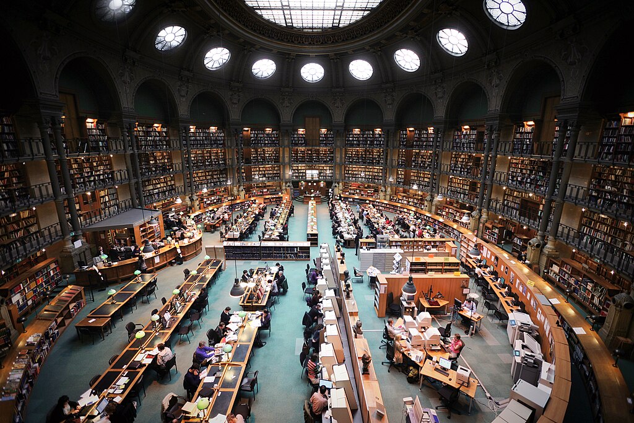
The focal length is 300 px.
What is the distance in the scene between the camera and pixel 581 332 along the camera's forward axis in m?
8.39

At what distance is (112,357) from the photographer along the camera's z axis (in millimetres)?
7648

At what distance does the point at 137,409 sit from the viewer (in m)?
6.84

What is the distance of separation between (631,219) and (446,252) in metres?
6.34

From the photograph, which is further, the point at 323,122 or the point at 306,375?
the point at 323,122

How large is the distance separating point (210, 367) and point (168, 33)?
18.2m

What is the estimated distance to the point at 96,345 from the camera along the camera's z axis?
8945 millimetres

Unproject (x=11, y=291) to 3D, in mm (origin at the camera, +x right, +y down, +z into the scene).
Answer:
(-10126, 2647, 9805)

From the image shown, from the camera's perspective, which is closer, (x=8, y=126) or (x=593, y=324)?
(x=593, y=324)

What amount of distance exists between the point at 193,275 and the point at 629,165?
51.7 feet

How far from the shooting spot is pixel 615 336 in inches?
324

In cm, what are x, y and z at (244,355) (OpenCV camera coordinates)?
(-186, 371, 764)

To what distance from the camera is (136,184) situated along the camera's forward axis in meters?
18.0

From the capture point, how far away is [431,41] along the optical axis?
1794 centimetres

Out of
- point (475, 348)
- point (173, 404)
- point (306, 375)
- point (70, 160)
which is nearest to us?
point (173, 404)

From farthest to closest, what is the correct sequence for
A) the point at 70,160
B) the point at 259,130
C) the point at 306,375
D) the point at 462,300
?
the point at 259,130 > the point at 70,160 > the point at 462,300 > the point at 306,375

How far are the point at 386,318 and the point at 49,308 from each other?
11071 mm

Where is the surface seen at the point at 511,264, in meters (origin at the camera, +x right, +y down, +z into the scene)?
(7.62, 2.07, 11.61)

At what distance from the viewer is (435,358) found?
25.3ft

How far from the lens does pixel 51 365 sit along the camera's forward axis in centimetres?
815

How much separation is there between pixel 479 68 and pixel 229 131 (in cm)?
1864

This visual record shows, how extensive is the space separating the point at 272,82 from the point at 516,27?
58.1ft

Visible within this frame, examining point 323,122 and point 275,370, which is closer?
point 275,370
